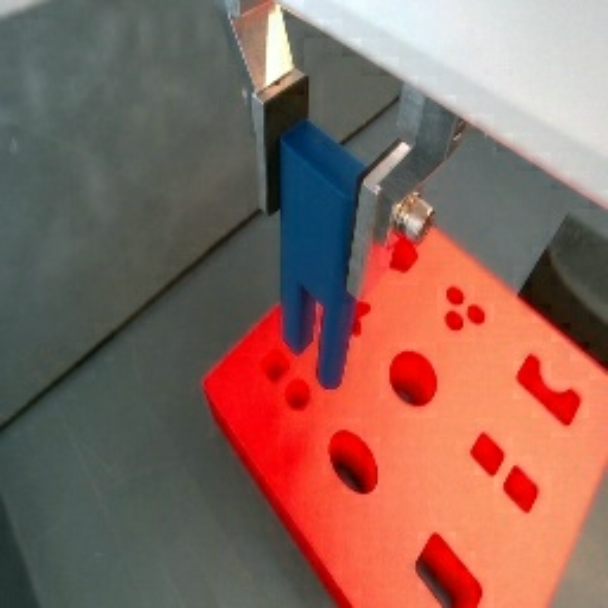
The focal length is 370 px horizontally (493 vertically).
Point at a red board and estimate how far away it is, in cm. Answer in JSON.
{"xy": [459, 454], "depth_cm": 25.5}
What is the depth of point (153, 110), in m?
0.355
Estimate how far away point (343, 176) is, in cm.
12.6
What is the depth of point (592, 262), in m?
0.371
